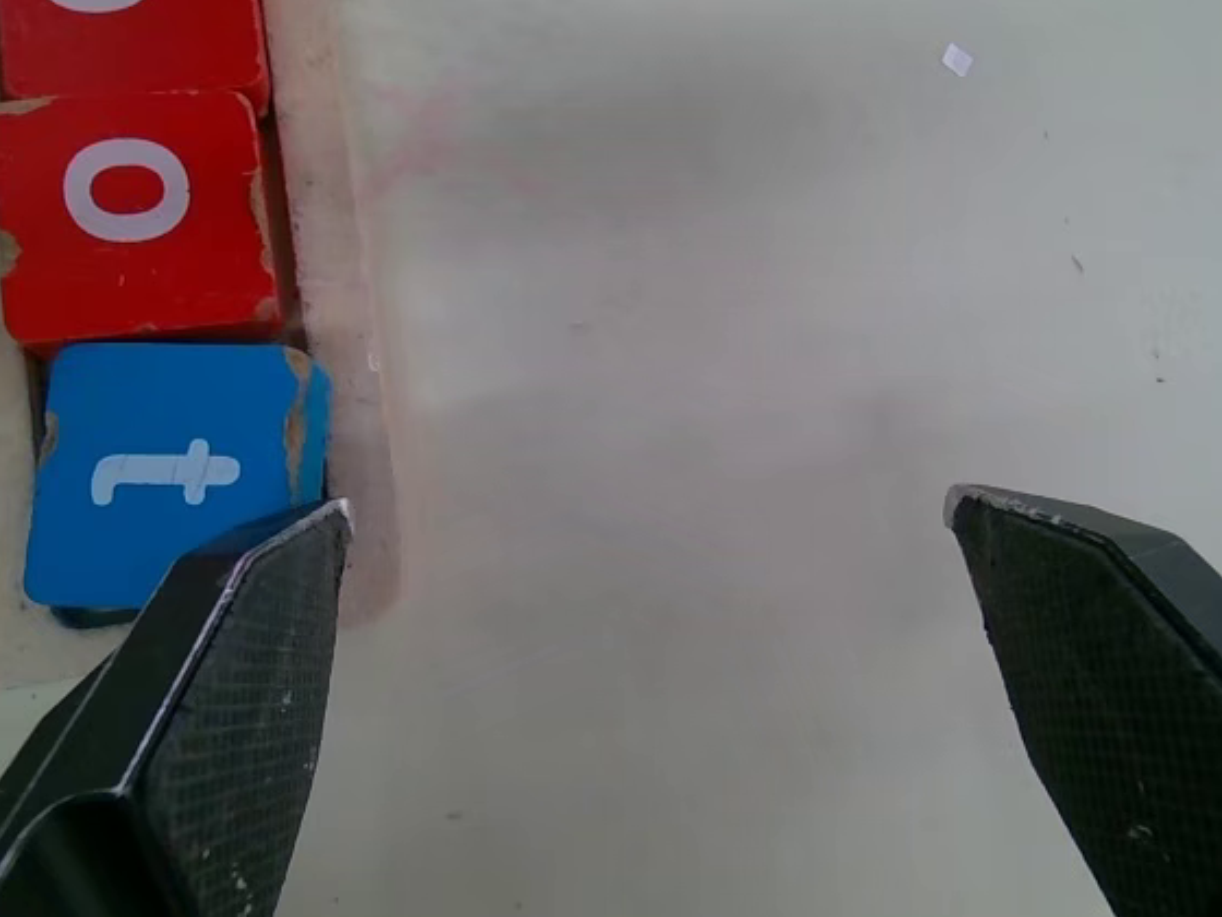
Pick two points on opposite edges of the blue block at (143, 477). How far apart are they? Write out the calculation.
Actual span ~ 3.1 cm
Edges: (38, 477), (321, 477)
Span in pixels = 321 - 38 = 283 px
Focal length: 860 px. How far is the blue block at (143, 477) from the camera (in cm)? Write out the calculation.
Depth = focal length * actual span / span in pixels = 860 * 3.1 / 283 = 9.4 cm
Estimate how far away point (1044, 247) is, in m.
0.13
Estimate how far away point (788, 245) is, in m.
0.12
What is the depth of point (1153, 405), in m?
0.13
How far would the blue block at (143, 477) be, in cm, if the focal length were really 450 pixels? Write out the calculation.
Depth = focal length * actual span / span in pixels = 450 * 3.1 / 283 = 4.9 cm
